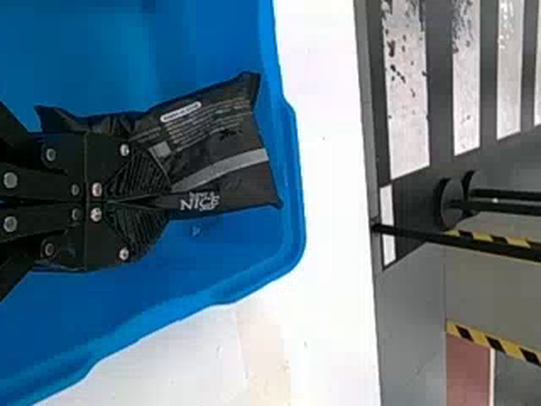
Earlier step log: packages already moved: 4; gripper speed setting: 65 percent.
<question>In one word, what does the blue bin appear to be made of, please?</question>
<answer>Plastic</answer>
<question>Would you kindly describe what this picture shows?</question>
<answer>A black gripper is holding a dark, shiny package with pale printing over a blue bin, with a white surface beside it and yellow-and-black striped markings in the background.</answer>
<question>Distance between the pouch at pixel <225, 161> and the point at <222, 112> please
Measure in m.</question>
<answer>0.03</answer>
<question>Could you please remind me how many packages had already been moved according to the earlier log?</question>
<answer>The log says that 4 packages had already been moved.</answer>
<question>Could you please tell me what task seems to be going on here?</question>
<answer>Gripping a black package</answer>
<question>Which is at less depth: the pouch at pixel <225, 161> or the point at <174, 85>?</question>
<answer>pouch at pixel <225, 161></answer>
